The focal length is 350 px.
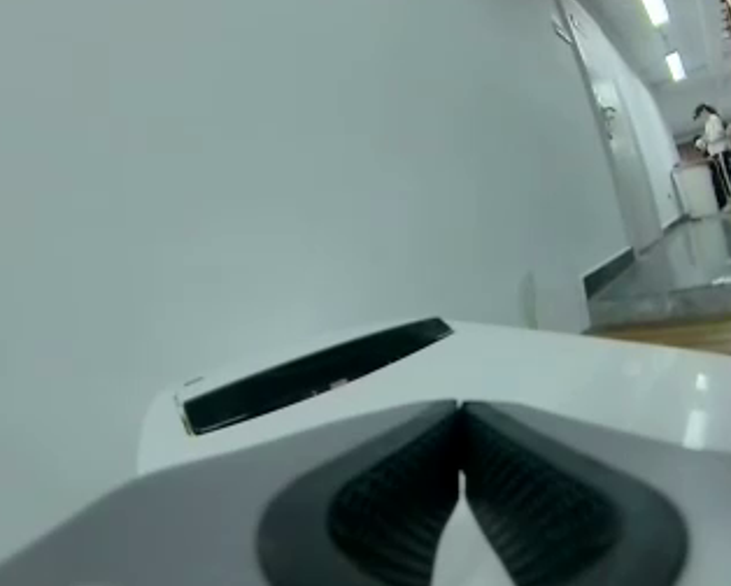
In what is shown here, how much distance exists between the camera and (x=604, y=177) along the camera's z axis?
151.9 centimetres

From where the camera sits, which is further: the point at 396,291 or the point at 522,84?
the point at 522,84

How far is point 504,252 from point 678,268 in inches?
37.75

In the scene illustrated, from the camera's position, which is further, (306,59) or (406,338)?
(306,59)

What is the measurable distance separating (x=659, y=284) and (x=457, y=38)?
3.905ft

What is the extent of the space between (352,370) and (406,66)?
0.799m

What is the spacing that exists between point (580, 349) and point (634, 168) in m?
2.493

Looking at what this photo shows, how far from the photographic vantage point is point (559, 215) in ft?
3.809

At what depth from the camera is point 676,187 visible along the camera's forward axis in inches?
111.30

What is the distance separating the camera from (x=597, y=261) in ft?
4.300

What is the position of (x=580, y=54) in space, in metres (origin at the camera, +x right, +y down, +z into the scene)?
(1.371, -1.573, 1.680)

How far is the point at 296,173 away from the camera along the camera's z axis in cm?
61.4

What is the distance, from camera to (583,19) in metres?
1.927

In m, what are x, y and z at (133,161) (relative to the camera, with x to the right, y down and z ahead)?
(-0.347, -0.175, 0.470)

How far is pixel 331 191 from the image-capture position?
0.651m

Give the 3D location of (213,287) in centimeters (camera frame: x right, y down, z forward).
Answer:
(-22.7, -0.4, 53.0)

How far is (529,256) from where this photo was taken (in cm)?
100.7

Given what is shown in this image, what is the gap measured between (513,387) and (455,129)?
0.813 metres

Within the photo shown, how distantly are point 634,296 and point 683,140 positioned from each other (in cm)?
461.2

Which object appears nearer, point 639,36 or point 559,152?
point 559,152

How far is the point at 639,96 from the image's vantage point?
2.537m

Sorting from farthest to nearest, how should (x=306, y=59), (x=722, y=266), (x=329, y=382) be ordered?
(x=722, y=266), (x=306, y=59), (x=329, y=382)

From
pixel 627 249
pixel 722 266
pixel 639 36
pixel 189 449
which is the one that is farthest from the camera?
pixel 639 36
